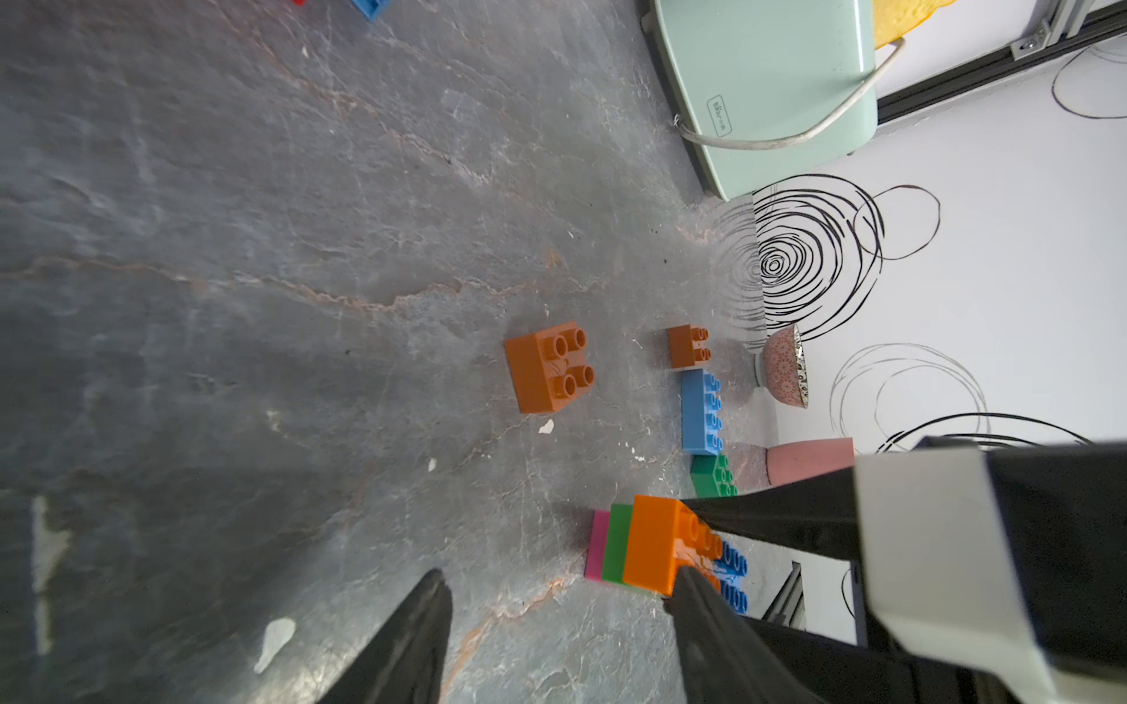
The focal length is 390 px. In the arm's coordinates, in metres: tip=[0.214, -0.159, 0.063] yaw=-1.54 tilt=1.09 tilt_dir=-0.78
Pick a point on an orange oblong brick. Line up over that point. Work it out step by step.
Orange oblong brick: pixel (671, 541)
Going straight down, the gripper lands at: (418, 544)
Offset right in the picture ≈ 0.072 m
Offset up in the picture ≈ -0.006 m
Picture right, in the arm's axes = (cos(yaw), sin(yaw)) = (cos(-1.54), sin(-1.54)) = (0.031, -1.000)
Picture up, in the arm's axes = (-sin(yaw), cos(yaw)) = (1.000, 0.031)
Move = offset right × picture right + offset up × picture up = 0.072 × (0.031, -1.000) + (-0.006) × (1.000, 0.031) = (-0.004, -0.072) m
Goal = tip + move = (0.214, -0.159) + (-0.004, -0.072) = (0.210, -0.231) m
Distance to move = √((-0.004)² + (-0.072)²) = 0.072 m
Lined up already (within 0.02 m)? 0.072 ≥ 0.02, so no
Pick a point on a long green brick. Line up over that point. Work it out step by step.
Long green brick: pixel (620, 509)
Going straight down, the gripper lands at: (418, 544)
Offset right in the picture ≈ 0.082 m
Offset up in the picture ≈ 0.001 m
Picture right, in the arm's axes = (cos(yaw), sin(yaw)) = (cos(-1.54), sin(-1.54)) = (0.031, -1.000)
Picture up, in the arm's axes = (-sin(yaw), cos(yaw)) = (1.000, 0.031)
Move = offset right × picture right + offset up × picture up = 0.082 × (0.031, -1.000) + 0.001 × (1.000, 0.031) = (0.004, -0.082) m
Goal = tip + move = (0.214, -0.159) + (0.004, -0.082) = (0.218, -0.241) m
Distance to move = √(0.004² + (-0.082)²) = 0.082 m
Lined up already (within 0.02 m)? 0.082 ≥ 0.02, so no
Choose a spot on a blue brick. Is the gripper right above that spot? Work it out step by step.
Blue brick: pixel (702, 423)
Going straight down, the gripper lands at: (418, 544)
Offset right in the picture ≈ 0.244 m
Offset up in the picture ≈ 0.040 m
Picture right, in the arm's axes = (cos(yaw), sin(yaw)) = (cos(-1.54), sin(-1.54)) = (0.031, -1.000)
Picture up, in the arm's axes = (-sin(yaw), cos(yaw)) = (1.000, 0.031)
Move = offset right × picture right + offset up × picture up = 0.244 × (0.031, -1.000) + 0.040 × (1.000, 0.031) = (0.048, -0.243) m
Goal = tip + move = (0.214, -0.159) + (0.048, -0.243) = (0.262, -0.402) m
Distance to move = √(0.048² + (-0.243)²) = 0.248 m
Lined up (within 0.02 m)? 0.248 ≥ 0.02, so no
